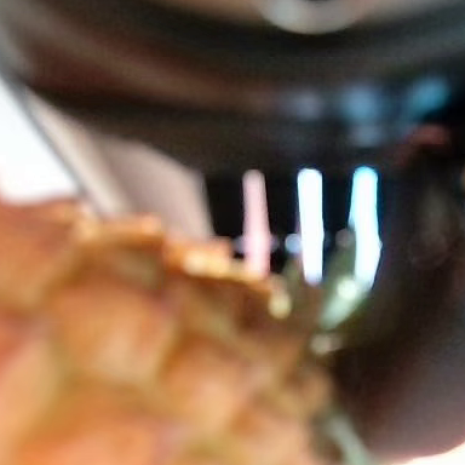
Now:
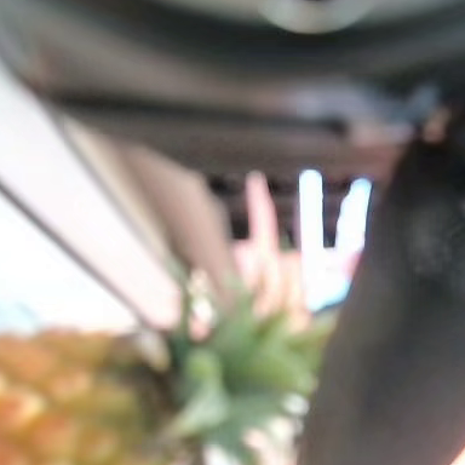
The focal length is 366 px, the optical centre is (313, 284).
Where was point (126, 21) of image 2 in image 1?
on the gripper
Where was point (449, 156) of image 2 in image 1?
on the gripper
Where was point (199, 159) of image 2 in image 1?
on the gripper
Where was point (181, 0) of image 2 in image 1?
on the gripper
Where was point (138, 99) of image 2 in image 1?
on the gripper
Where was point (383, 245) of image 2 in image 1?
on the gripper
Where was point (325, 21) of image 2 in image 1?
on the gripper
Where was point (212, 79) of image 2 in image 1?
on the gripper
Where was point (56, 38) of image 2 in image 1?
on the gripper
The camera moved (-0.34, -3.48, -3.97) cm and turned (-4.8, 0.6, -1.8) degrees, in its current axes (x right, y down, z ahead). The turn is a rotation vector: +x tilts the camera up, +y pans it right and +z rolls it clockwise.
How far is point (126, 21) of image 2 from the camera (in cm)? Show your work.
In image 1: it moves with the camera, so can't triangulate
Depth by eye ≈ 4.3 cm
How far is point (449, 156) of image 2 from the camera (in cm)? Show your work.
In image 1: it moves with the camera, so can't triangulate
Depth by eye ≈ 5.8 cm
